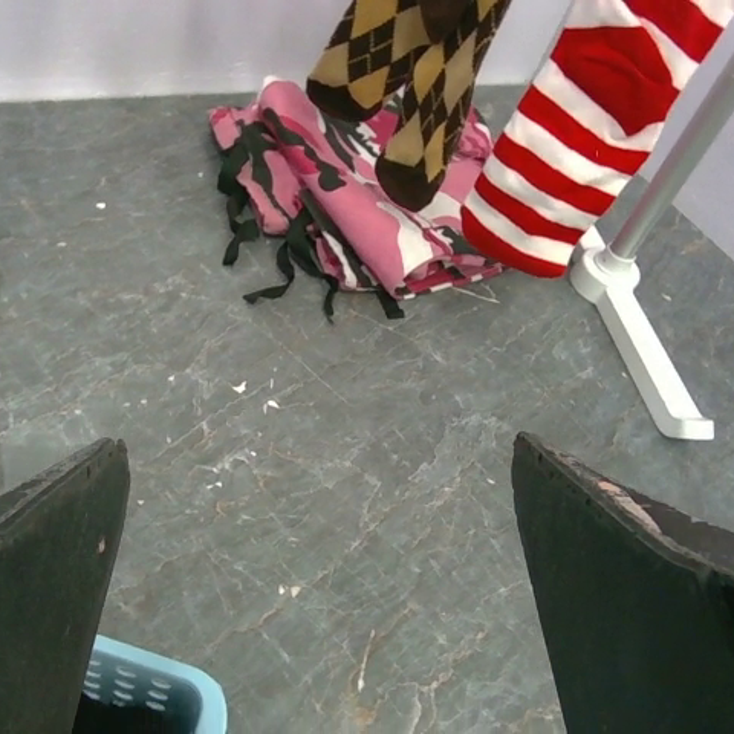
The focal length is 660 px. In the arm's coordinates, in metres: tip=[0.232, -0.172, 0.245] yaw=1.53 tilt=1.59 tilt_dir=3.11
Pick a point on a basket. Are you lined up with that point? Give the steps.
Basket: pixel (188, 695)
Going straight down, the gripper lands at: (204, 714)
Offset right in the image: about -0.013 m
Offset up in the image: about -0.011 m (as if seen from straight overhead; perspective puts the point's pixel above the landing spot)
Image right, in the arm's axes = (cos(yaw), sin(yaw)) = (cos(1.53), sin(1.53)) = (0.041, 0.999)
Image up, in the arm's axes = (-sin(yaw), cos(yaw)) = (-0.999, 0.041)
Move = offset right * image right + offset up * image up = -0.013 * (0.041, 0.999) + (-0.011) * (-0.999, 0.041) = (0.010, -0.013) m
Goal = tip + move = (0.232, -0.172) + (0.010, -0.013) = (0.242, -0.185) m
Length of the move = sqrt(0.010^2 + (-0.013)^2) = 0.016 m
Lined up (within 0.02 m)? 0.016 < 0.02, so yes
